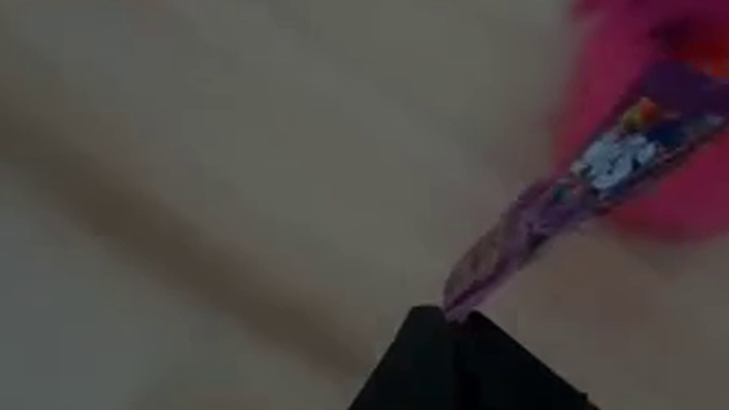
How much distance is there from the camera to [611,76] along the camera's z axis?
275mm

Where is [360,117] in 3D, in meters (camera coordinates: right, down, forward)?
(-0.002, -0.044, 0.362)

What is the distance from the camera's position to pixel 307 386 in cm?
31.3

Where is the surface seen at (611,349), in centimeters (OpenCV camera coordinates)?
(11.5, 6.7, 32.8)

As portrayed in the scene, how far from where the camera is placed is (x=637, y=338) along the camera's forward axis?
1.086ft

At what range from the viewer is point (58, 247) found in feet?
1.074

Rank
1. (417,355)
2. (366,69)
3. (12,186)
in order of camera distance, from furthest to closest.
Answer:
(366,69)
(12,186)
(417,355)

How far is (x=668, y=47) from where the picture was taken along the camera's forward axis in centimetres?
37.5

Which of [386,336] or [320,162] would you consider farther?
[320,162]

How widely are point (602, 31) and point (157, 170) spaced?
20.9 cm

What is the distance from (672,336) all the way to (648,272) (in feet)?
0.105

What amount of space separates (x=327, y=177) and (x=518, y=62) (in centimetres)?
12.2

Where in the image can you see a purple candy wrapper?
(608, 166)

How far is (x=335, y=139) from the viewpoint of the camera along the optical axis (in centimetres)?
35.7

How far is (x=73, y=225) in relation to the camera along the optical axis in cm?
33.2

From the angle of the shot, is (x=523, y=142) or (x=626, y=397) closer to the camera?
(x=626, y=397)

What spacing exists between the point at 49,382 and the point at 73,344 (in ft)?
0.059

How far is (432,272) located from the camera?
336mm
